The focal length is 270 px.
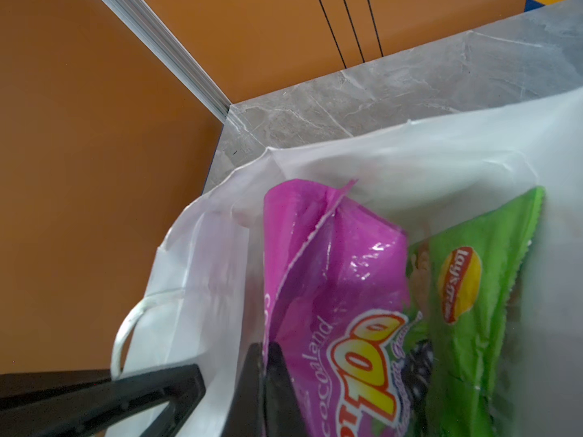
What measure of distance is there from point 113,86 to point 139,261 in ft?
1.082

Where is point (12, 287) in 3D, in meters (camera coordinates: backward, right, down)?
(-0.376, -0.420, 0.098)

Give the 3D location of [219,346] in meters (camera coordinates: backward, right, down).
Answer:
(-0.140, -0.038, 0.060)

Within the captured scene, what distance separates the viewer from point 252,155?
23.35 inches

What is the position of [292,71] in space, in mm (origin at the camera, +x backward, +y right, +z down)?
(-605, -1, -313)

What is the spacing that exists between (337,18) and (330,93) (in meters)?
0.120

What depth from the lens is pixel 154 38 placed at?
1.782 ft

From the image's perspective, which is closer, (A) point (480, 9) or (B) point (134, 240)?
(A) point (480, 9)

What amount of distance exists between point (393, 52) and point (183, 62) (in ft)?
1.505

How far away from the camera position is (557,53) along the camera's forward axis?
38.2cm

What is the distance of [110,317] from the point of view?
498mm

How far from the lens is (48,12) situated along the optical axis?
15.51 inches

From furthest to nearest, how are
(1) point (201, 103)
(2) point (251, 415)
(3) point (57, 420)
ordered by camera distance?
(1) point (201, 103), (3) point (57, 420), (2) point (251, 415)

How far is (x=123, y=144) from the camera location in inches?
20.05

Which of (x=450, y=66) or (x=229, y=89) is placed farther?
(x=229, y=89)

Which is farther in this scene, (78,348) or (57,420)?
(78,348)

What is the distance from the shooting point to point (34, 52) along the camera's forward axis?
0.382 m

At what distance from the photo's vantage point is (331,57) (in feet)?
1.829

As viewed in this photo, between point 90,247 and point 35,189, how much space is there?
0.125m

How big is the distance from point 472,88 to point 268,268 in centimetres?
46.0

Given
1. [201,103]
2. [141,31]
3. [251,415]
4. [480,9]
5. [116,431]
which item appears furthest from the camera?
[201,103]

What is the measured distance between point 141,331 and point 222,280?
4.2 cm

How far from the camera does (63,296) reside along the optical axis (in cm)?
43.2
